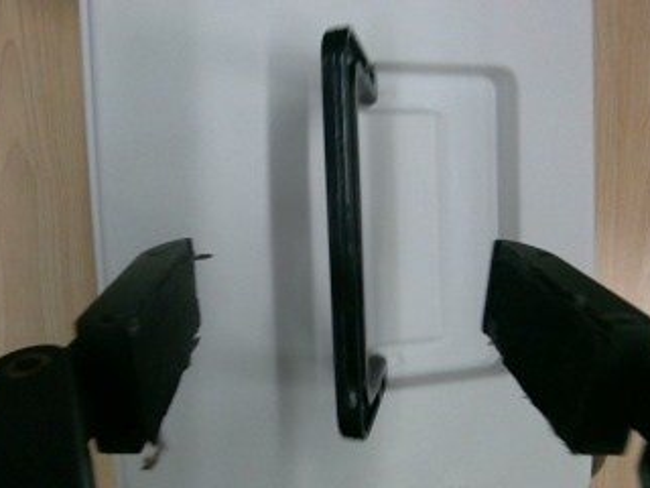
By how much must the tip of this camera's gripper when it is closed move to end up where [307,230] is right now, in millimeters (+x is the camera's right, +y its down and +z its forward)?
(-9, -11, 24)

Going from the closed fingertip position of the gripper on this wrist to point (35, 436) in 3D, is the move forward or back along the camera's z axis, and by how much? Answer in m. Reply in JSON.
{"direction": "back", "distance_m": 0.063}

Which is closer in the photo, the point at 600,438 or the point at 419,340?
the point at 600,438

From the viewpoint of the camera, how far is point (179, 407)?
129mm

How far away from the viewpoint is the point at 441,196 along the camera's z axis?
15.0 cm

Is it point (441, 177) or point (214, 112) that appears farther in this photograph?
point (441, 177)

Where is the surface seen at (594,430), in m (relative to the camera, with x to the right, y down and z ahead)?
(0.043, 0.030, 0.072)

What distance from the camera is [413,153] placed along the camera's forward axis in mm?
147

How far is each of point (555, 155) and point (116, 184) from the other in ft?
0.476

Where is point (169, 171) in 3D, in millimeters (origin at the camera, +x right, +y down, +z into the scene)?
(-45, -21, 125)

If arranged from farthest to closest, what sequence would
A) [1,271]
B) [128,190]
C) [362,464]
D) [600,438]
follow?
[1,271] > [362,464] > [128,190] > [600,438]

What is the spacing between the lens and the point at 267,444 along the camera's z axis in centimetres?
13.7

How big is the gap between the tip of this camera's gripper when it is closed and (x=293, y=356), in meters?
0.040

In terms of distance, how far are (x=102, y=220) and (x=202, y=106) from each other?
43 millimetres

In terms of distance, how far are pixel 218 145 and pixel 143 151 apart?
2.1cm

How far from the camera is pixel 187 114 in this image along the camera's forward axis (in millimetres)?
126

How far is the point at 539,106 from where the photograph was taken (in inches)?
6.12

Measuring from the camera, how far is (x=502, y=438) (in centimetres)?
15.9

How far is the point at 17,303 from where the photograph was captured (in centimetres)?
25.4

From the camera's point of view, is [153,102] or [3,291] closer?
[153,102]

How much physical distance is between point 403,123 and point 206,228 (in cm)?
7.2

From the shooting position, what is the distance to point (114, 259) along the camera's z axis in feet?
0.397

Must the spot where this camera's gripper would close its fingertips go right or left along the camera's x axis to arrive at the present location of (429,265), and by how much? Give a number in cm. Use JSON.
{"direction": "right", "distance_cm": 3.1}

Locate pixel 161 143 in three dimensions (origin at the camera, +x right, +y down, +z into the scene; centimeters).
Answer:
(-4.7, -2.9, 12.4)

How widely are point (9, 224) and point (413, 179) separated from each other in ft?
0.784

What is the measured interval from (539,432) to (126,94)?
17.7 centimetres

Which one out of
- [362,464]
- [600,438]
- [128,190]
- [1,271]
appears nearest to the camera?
[600,438]
